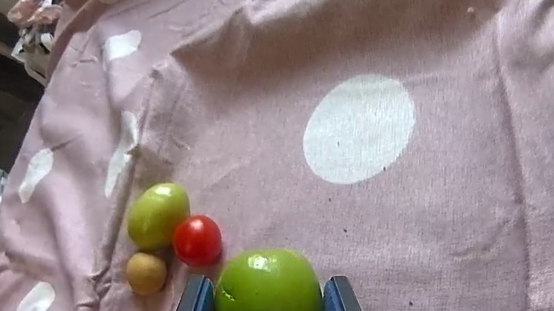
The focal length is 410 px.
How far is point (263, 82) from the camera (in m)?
0.28
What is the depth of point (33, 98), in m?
1.28
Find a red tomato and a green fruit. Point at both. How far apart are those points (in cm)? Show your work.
Red tomato: at (198, 239), depth ≈ 22.7 cm
Green fruit: at (154, 215), depth ≈ 24.3 cm
Difference across the image ≈ 3.3 cm
Depth difference = 24.3 - 22.7 = 1.6 cm
Distance = √(difference across the image² + depth difference²) = √(3.3² + 1.6²) = 3.7 cm
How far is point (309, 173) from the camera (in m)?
0.23
